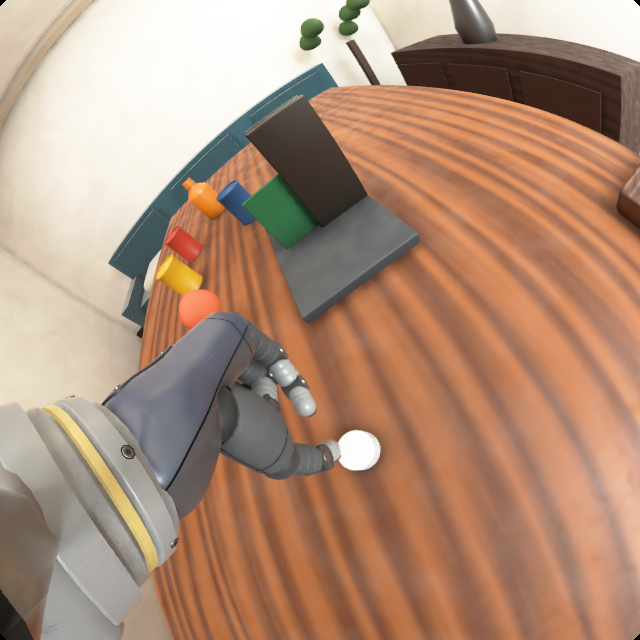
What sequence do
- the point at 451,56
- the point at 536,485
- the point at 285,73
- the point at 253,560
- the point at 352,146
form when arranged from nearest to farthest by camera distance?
the point at 536,485, the point at 253,560, the point at 352,146, the point at 451,56, the point at 285,73

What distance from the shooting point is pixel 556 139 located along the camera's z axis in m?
0.22

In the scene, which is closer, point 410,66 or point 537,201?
point 537,201

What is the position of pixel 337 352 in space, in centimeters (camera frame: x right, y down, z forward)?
(1.8, 3.3, 27.3)

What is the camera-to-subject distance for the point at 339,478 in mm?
209

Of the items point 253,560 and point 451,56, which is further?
point 451,56

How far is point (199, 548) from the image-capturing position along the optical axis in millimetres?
236

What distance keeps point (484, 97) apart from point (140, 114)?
2240mm

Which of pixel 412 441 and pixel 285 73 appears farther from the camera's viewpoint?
pixel 285 73

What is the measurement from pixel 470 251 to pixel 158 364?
0.906 feet

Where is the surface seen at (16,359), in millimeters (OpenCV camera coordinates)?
(-2441, 318, 1154)

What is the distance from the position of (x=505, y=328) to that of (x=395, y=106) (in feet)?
1.97

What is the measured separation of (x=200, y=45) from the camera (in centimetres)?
108.9

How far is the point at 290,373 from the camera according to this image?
173 mm

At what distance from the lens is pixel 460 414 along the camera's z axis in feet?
0.60

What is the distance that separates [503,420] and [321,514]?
0.568 feet

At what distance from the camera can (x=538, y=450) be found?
0.14 metres

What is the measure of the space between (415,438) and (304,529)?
0.442 ft

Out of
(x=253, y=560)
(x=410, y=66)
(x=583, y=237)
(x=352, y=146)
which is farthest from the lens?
(x=410, y=66)

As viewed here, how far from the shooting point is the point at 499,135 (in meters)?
0.28

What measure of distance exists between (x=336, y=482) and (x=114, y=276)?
113.43 inches

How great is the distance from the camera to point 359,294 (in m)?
0.29

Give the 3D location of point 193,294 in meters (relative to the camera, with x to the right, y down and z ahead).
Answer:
(-0.170, -0.034, 0.334)
